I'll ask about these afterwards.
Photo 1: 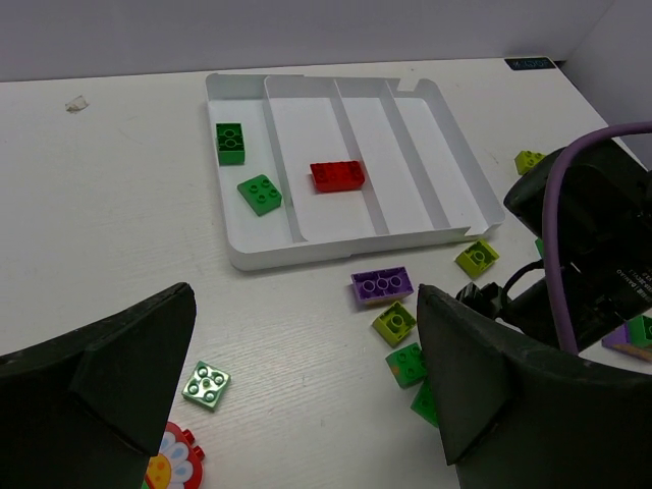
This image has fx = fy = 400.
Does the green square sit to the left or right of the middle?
left

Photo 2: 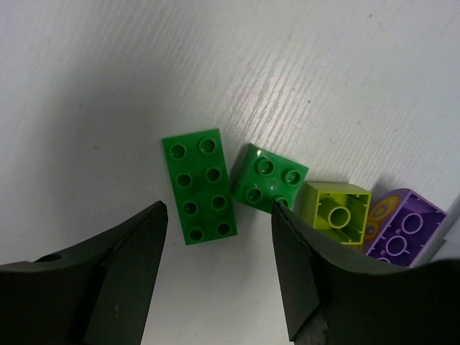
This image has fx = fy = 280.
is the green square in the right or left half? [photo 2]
right

